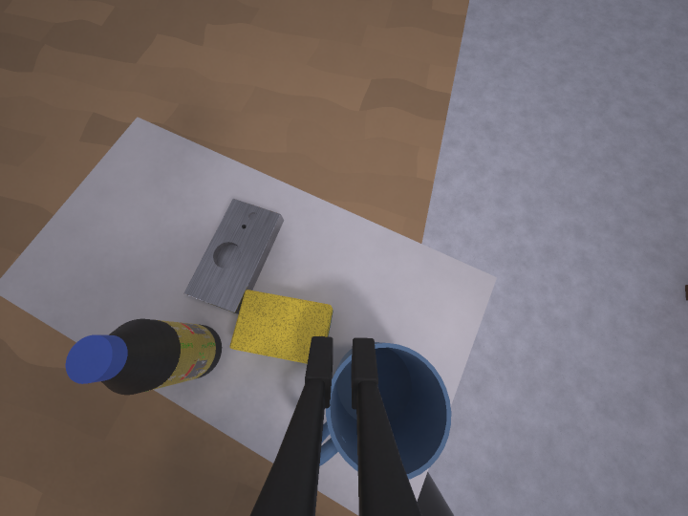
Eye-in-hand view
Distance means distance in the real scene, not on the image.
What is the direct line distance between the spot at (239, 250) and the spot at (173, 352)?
approx. 13.7 centimeters
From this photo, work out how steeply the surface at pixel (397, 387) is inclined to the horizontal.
approx. 0°
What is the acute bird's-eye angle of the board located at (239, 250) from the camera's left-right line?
approx. 70°
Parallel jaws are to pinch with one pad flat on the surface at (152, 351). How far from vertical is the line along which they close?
approx. 60°
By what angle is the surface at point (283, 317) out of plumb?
approx. 90°
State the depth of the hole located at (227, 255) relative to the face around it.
approx. 1.0 centimeters
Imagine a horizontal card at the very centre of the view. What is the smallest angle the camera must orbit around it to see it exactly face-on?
approx. 16°
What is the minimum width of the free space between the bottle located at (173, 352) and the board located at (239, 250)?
approx. 2.4 centimeters
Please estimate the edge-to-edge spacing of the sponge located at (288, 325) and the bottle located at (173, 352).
approx. 2.0 centimeters
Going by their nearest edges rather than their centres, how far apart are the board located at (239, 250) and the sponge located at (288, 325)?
approx. 0.4 centimeters
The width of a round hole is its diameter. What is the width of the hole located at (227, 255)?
approx. 3.2 centimeters
